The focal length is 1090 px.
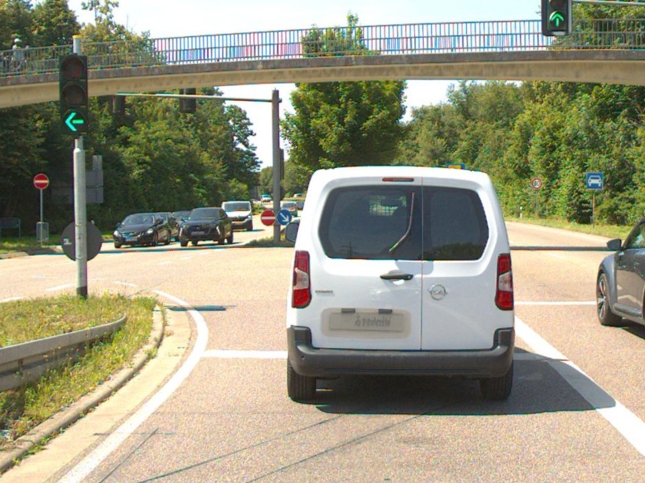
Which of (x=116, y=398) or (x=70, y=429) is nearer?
(x=70, y=429)

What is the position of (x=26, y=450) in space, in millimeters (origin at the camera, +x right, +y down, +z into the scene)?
(-1771, 1196, 6764)

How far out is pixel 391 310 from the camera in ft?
26.0

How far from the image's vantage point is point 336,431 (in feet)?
25.7

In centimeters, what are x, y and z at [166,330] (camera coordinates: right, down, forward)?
(-183, 100, 1310)

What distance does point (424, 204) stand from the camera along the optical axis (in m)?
8.00

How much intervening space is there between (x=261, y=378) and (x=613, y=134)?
1953 inches

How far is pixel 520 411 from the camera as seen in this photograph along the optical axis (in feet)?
26.7

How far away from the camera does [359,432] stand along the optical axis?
25.7 feet

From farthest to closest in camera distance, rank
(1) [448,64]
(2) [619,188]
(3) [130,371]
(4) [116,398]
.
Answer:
1. (2) [619,188]
2. (1) [448,64]
3. (3) [130,371]
4. (4) [116,398]

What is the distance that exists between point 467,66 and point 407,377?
29817 millimetres

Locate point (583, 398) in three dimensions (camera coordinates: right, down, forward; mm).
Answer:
(2066, 1189, 8514)

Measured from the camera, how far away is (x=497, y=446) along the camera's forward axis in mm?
6984

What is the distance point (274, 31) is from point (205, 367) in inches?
1133

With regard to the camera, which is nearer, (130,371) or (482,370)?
(482,370)

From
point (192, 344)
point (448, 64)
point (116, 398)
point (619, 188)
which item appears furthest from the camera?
point (619, 188)

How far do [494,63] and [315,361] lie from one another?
2966 centimetres

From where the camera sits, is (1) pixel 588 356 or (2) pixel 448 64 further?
(2) pixel 448 64

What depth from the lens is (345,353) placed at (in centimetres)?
795

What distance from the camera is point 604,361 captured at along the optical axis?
1057 cm

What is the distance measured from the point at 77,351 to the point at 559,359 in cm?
464

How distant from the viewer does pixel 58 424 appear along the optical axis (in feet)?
24.5

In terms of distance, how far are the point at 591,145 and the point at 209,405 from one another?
53.4 metres
